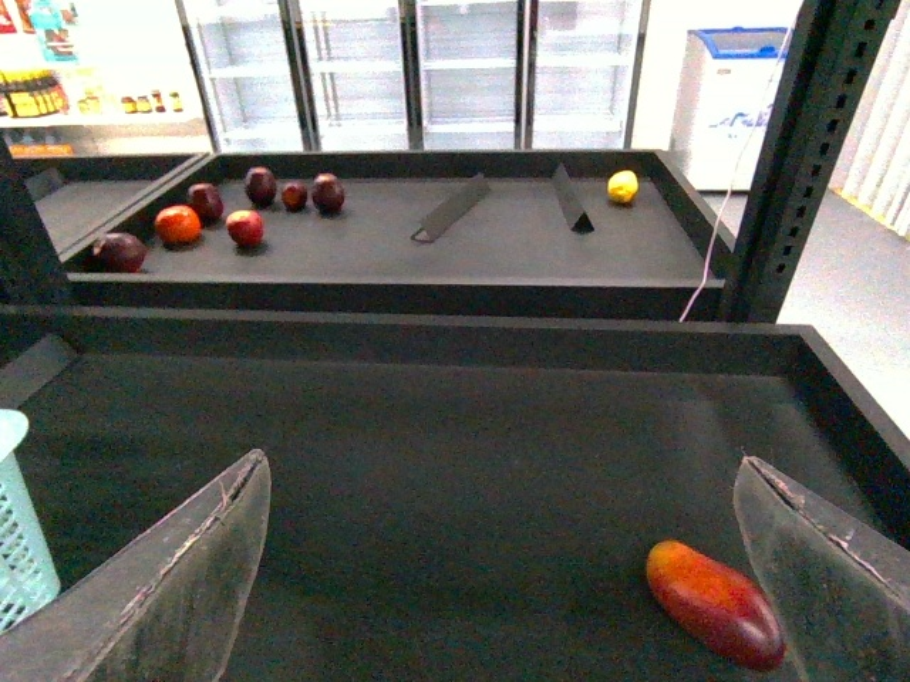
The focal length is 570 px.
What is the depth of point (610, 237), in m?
1.179
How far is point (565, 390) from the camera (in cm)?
77.8
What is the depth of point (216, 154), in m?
1.457
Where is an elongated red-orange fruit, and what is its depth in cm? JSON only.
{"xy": [708, 597], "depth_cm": 47.3}
